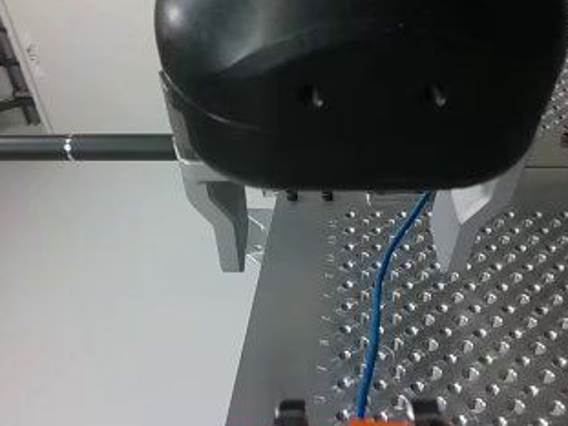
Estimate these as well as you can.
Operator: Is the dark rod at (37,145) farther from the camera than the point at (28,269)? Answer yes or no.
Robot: no
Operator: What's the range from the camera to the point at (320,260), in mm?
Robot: The camera is 396 millimeters from the point at (320,260).
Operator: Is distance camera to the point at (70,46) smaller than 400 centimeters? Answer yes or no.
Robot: yes
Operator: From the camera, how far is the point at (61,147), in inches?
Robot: Looks like 24.9 inches.
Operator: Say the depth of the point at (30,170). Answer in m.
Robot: The point at (30,170) sits about 1.927 meters away.
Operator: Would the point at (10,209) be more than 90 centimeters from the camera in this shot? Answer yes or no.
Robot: yes
